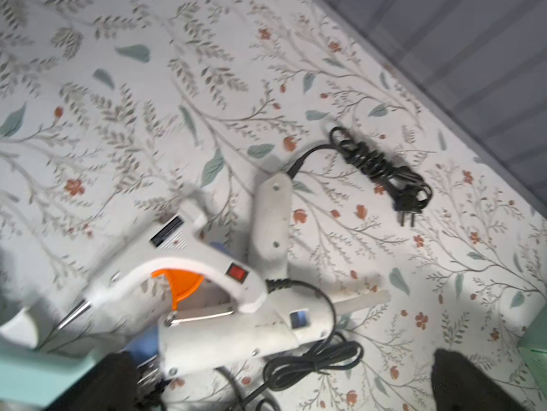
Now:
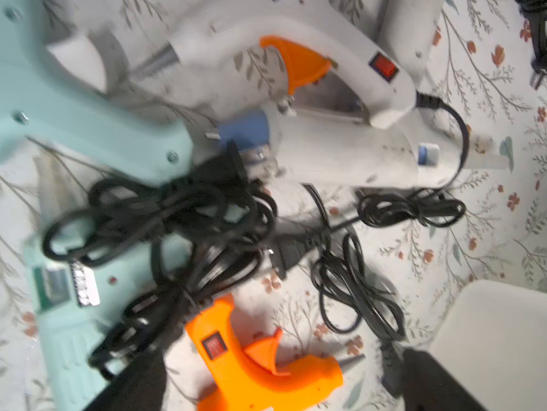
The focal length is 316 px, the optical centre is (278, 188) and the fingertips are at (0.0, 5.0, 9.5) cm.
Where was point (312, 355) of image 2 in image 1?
out of view
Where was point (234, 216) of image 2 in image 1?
out of view
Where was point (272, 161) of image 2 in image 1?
[162, 366]
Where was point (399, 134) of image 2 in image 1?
[270, 311]
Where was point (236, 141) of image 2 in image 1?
[135, 357]
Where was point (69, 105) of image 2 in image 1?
[5, 369]
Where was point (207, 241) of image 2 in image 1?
out of view
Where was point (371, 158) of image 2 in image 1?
[248, 337]
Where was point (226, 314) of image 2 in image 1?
out of view
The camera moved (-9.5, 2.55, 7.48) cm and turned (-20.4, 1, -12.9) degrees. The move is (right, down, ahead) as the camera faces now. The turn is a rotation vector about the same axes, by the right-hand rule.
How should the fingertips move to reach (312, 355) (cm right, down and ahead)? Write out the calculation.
Same point in image 1: out of view, so can't triangulate
Depth ≈ 23.1 cm
Right of the camera ≈ 2.5 cm
Down from the camera ≈ 11.4 cm
From the fingertips = (right, down, depth) − fingertips = (2.5, 11.4, 23.1) − (0.0, 5.0, 9.5) = (2.5, 6.4, 13.6) cm
Between the fingers? no
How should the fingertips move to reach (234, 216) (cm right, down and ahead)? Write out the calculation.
Same point in image 1: out of view, so can't triangulate
Depth ≈ 15.0 cm
Right of the camera = (x − centre x) × depth / focal length = (234 − 278) × 15.0 / 316 = -2.1 cm
Down from the camera = (y − centre y) × depth / focal length = (216 − 188) × 15.0 / 316 = 1.3 cm
From the fingertips = (right, down, depth) − fingertips = (-2.1, 1.3, 15.0) − (0.0, 5.0, 9.5) = (-2.1, -3.7, 5.5) cm
Between the fingers? no
